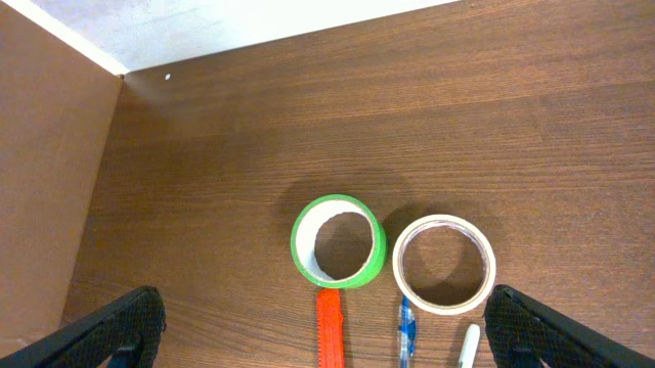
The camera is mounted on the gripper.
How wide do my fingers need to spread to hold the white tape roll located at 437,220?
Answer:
9.1 centimeters or so.
